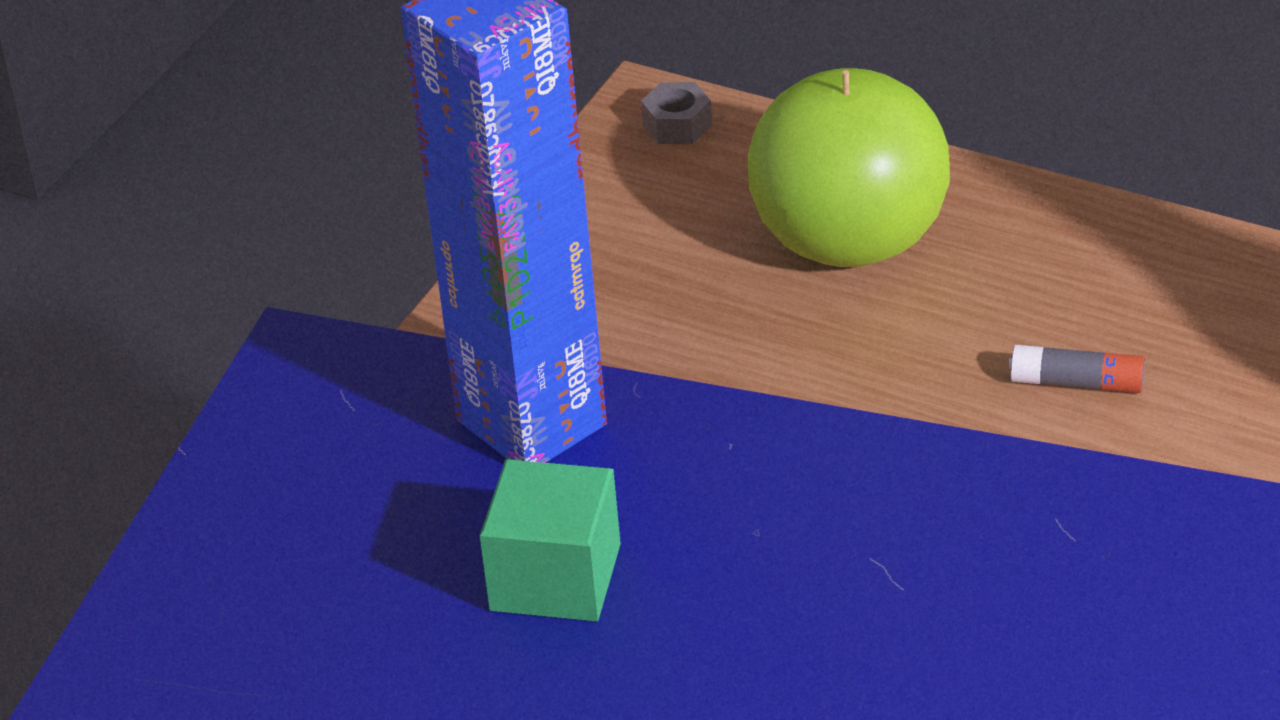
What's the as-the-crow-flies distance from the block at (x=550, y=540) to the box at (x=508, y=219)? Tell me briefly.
I'd say 0.4 ft.
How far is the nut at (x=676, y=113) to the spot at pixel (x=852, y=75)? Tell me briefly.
Roughly 0.4 ft in a straight line.
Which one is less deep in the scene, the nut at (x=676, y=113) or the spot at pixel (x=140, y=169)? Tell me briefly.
The nut at (x=676, y=113).
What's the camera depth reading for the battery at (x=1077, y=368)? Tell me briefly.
Roughly 4.3 ft from the viewpoint.
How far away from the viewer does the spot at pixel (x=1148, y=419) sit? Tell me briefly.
Looks like 4.2 ft.
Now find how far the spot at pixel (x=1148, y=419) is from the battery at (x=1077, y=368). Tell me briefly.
Estimated: 0.1 ft.
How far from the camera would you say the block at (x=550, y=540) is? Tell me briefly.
Approximately 4.0 ft.
